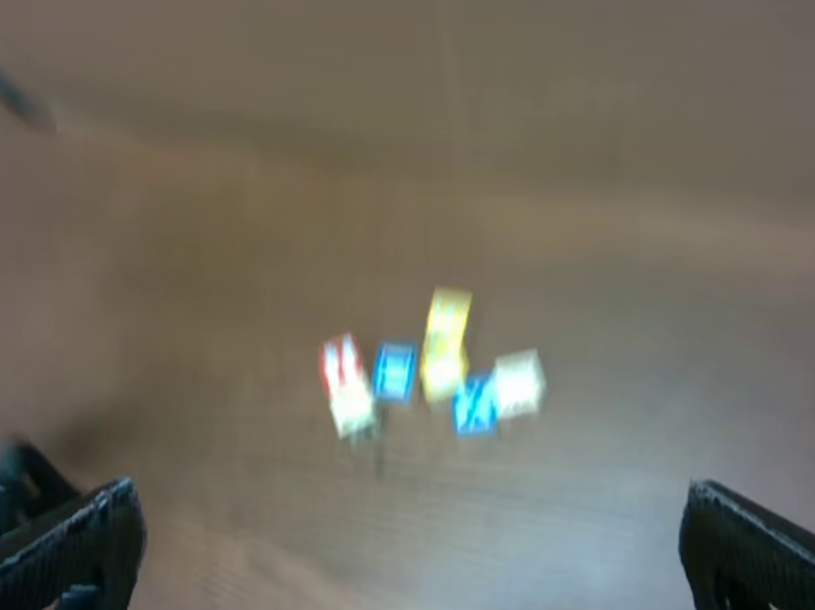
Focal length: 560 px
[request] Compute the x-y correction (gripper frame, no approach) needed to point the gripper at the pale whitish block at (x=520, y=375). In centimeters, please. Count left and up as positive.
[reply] [-8.0, -14.5]
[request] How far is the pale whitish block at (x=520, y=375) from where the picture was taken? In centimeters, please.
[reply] 41.1
